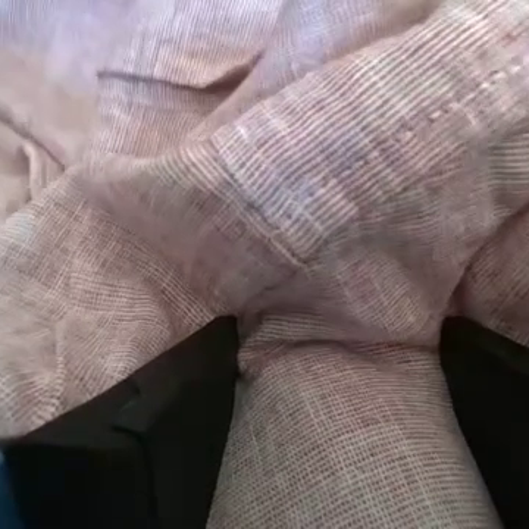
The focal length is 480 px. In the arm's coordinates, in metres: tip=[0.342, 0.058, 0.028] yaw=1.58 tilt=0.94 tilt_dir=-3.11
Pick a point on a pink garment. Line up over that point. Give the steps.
Pink garment: pixel (337, 294)
Spot straight below the gripper: (346, 345)
Offset right in the picture: about -0.003 m
Offset up in the picture: about 0.000 m
Picture right, in the arm's axes = (cos(yaw), sin(yaw)) = (cos(1.58), sin(1.58)) = (-0.009, 1.000)
Picture up, in the arm's axes = (-sin(yaw), cos(yaw)) = (-1.000, -0.009)
Move = offset right * picture right + offset up * picture up = -0.003 * (-0.009, 1.000) + 0.000 * (-1.000, -0.009) = (0.000, -0.003) m
Goal = tip + move = (0.342, 0.058) + (0.000, -0.003) = (0.342, 0.055) m
Length of the move = sqrt(0.000^2 + (-0.003)^2) = 0.003 m
Lined up before moving (within 0.02 m)? 0.003 < 0.02, so yes
